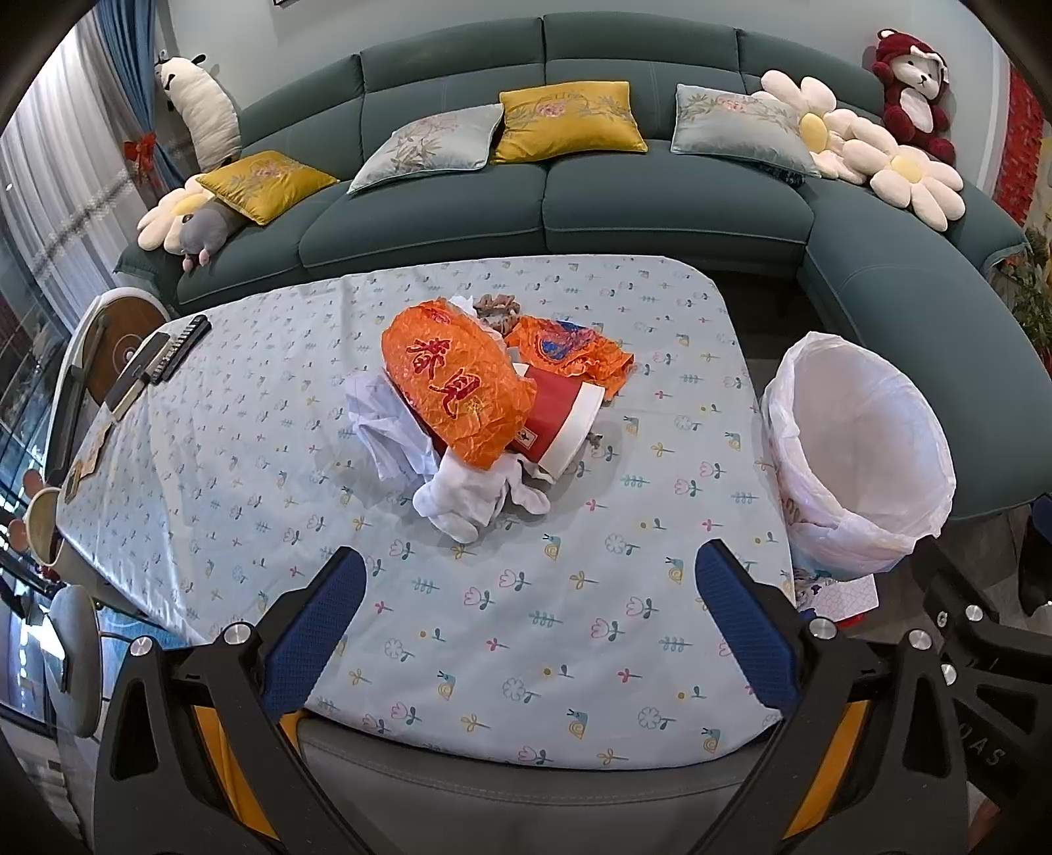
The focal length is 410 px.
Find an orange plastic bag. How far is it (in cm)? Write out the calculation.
Location: (454, 375)
Edge pixels: (418, 414), (495, 342)
Size in the image = √((495 - 418)² + (414 - 342)²) = 105 px
Actual size ≈ 8.0 cm
Depth = focal length × actual size / size in the image = 410 × 8.0 / 105 = 31.2 cm
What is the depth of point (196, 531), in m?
0.345
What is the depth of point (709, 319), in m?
0.439
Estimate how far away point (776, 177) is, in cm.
81.3
